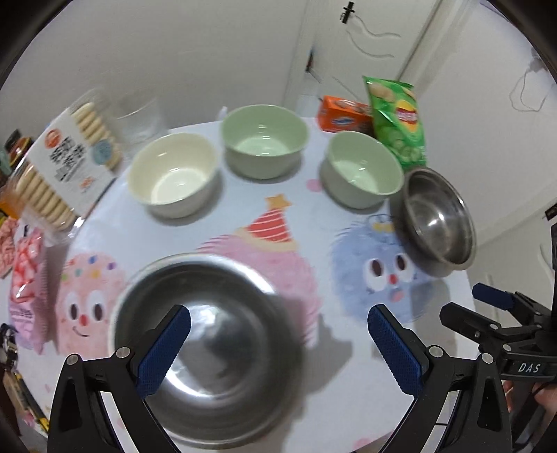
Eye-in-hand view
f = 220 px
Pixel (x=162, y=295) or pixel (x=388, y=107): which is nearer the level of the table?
pixel (x=162, y=295)
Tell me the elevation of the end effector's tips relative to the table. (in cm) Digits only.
10.4
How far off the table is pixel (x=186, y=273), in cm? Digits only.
4.4
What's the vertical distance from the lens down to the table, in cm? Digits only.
23.7
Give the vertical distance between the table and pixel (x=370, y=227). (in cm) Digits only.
0.0
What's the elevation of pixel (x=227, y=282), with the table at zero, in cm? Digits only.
4.0
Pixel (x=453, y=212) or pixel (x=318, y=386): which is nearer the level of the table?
pixel (x=318, y=386)
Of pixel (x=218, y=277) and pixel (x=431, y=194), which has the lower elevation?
pixel (x=431, y=194)
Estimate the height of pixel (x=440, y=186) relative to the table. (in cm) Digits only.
4.2
